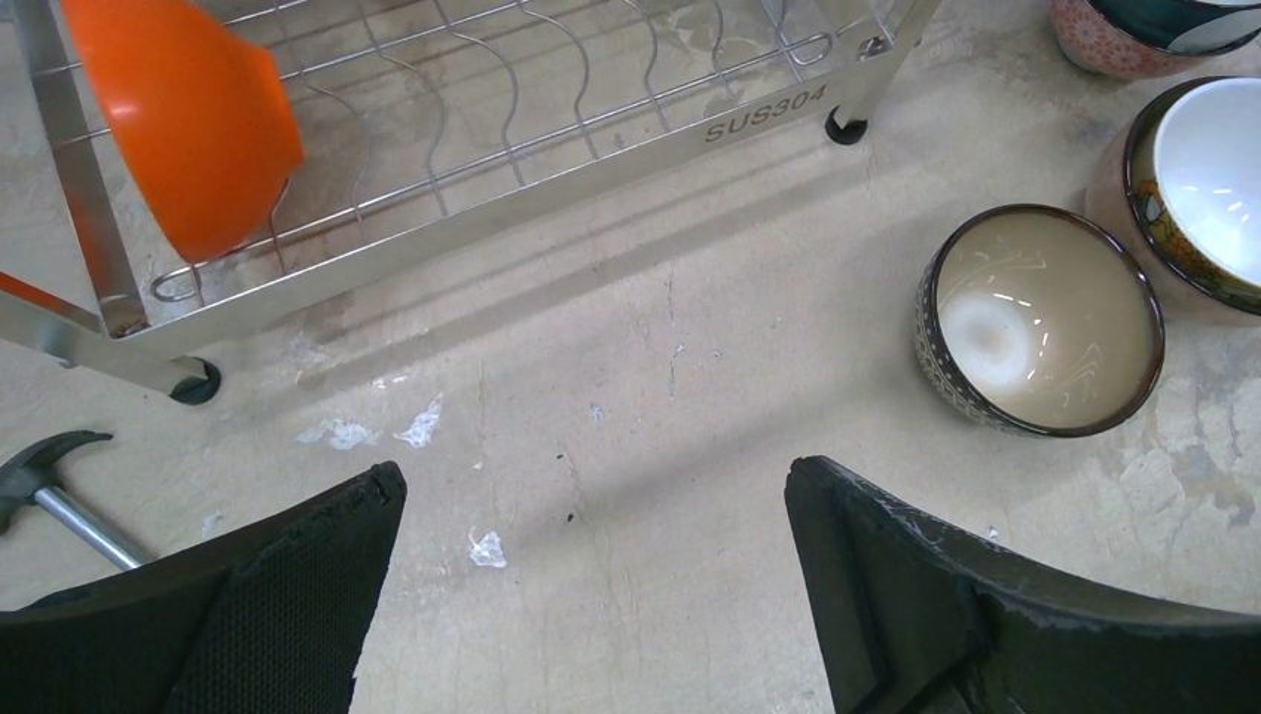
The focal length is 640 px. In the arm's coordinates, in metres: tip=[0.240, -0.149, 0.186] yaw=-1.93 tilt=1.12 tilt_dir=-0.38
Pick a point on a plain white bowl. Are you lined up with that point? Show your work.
Plain white bowl: pixel (1206, 155)
Where the gripper would land if it went straight down: (605, 514)
Offset right in the picture ≈ 0.310 m
Offset up in the picture ≈ 0.181 m
Picture right, in the arm's axes = (cos(yaw), sin(yaw)) = (cos(-1.93), sin(-1.93)) = (-0.352, -0.936)
Picture up, in the arm's axes = (-sin(yaw), cos(yaw)) = (0.936, -0.352)
Move = offset right * picture right + offset up * picture up = 0.310 * (-0.352, -0.936) + 0.181 * (0.936, -0.352) = (0.060, -0.354) m
New position = tip + move = (0.240, -0.149) + (0.060, -0.354) = (0.300, -0.503) m
Length of the move = sqrt(0.060^2 + (-0.354)^2) = 0.359 m
Lined up (within 0.02 m)? 0.359 >= 0.02, so no
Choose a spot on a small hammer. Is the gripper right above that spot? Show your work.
Small hammer: pixel (28, 475)
Where the gripper would land if it went straight down: (605, 514)
Offset right in the picture ≈ -0.264 m
Offset up in the picture ≈ 0.015 m
Picture right, in the arm's axes = (cos(yaw), sin(yaw)) = (cos(-1.93), sin(-1.93)) = (-0.352, -0.936)
Picture up, in the arm's axes = (-sin(yaw), cos(yaw)) = (0.936, -0.352)
Move = offset right * picture right + offset up * picture up = -0.264 * (-0.352, -0.936) + 0.015 * (0.936, -0.352) = (0.107, 0.242) m
New position = tip + move = (0.240, -0.149) + (0.107, 0.242) = (0.347, 0.093) m
Length of the move = sqrt(0.107^2 + 0.242^2) = 0.265 m
Lined up (within 0.02 m)? 0.265 >= 0.02, so no
